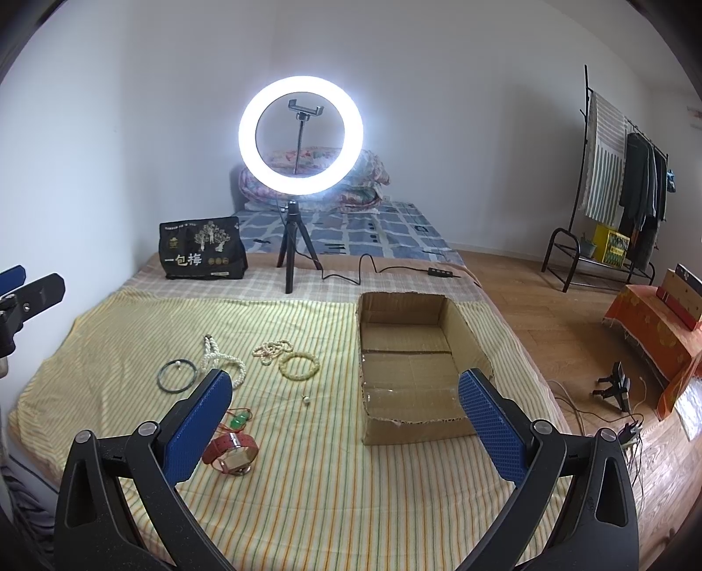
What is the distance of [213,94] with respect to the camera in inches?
32.72

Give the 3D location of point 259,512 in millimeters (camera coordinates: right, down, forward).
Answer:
(-89, 226, 198)

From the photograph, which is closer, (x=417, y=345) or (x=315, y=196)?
(x=417, y=345)

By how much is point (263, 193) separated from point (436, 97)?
126.7 cm

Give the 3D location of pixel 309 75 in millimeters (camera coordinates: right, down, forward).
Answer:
(-234, -1398, 1319)

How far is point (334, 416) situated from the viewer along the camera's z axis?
12.66 inches

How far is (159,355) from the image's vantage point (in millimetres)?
374

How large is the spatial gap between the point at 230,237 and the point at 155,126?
0.500 m

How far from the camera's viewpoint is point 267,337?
1.468 ft

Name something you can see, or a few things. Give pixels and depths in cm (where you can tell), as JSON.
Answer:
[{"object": "clothes rack", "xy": [614, 185]}, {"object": "tripod", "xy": [300, 136], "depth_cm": 48.2}, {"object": "box", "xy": [412, 364], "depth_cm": 40.1}, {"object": "watch", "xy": [230, 453]}, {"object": "black printed bag", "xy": [202, 255], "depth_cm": 59.7}, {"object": "tiny loose bead", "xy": [306, 399], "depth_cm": 33.6}]

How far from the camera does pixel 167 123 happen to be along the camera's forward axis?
2.027 feet

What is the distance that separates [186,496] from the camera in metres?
0.193

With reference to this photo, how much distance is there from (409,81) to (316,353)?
5.777ft

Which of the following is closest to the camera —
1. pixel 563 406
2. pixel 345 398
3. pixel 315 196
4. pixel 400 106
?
pixel 345 398

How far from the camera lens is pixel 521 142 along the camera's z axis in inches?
55.32

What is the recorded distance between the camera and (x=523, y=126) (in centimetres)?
134.3

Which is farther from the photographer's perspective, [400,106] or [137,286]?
[400,106]

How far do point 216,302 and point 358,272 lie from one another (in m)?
0.353
